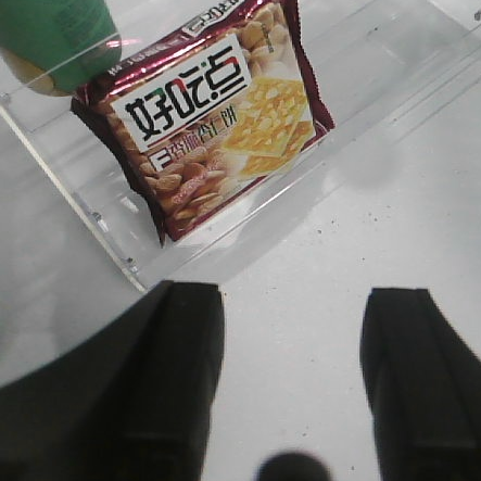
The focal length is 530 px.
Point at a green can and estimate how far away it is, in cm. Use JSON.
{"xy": [42, 13], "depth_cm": 26.4}
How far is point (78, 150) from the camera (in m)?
0.42
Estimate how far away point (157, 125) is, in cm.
29.8
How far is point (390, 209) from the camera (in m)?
0.38
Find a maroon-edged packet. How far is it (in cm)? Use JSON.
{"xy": [212, 109], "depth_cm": 31.5}
